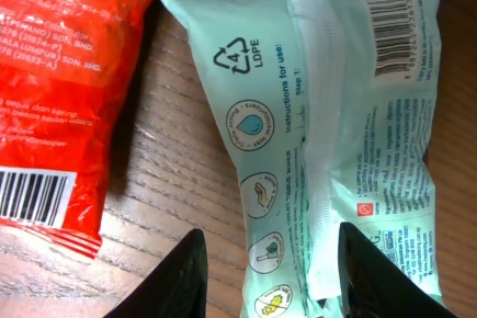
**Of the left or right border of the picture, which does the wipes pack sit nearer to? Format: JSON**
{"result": "right"}

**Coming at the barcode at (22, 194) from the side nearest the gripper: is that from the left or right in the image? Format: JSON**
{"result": "right"}

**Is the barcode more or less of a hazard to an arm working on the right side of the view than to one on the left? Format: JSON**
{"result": "less"}

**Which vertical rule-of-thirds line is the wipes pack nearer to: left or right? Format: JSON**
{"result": "right"}

